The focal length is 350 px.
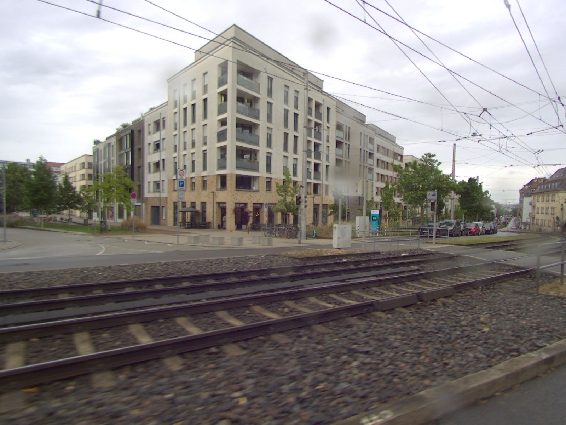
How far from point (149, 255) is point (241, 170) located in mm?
25937

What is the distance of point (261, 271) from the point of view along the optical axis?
9961mm

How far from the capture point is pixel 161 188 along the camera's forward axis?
4988 cm

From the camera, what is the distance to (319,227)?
28.5 metres

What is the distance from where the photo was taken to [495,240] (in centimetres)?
2460

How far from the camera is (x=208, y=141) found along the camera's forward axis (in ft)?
129

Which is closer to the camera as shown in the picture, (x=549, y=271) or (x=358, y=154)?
(x=549, y=271)

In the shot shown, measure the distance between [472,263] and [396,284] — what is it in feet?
15.5

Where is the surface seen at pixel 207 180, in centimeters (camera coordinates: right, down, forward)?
(-863, -352, 3974)

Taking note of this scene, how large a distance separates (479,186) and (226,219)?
49.1 m

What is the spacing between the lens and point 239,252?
46.4ft

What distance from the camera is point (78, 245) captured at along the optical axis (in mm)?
15751

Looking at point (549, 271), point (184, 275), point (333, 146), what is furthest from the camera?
point (333, 146)

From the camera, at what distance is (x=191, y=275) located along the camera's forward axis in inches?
340

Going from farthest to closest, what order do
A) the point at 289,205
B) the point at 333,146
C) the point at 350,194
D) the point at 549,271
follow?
the point at 350,194 → the point at 333,146 → the point at 289,205 → the point at 549,271

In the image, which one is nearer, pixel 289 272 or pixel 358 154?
pixel 289 272

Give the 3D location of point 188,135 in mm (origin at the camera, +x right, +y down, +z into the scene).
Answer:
(-11814, -9171, 43336)

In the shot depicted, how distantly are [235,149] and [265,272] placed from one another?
31.8 meters

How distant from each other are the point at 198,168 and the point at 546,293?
38.3m

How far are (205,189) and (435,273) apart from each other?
110 feet

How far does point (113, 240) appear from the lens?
1943cm

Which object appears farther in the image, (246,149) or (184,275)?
(246,149)

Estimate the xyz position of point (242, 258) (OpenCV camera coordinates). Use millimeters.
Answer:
(-1357, 1455, 11564)
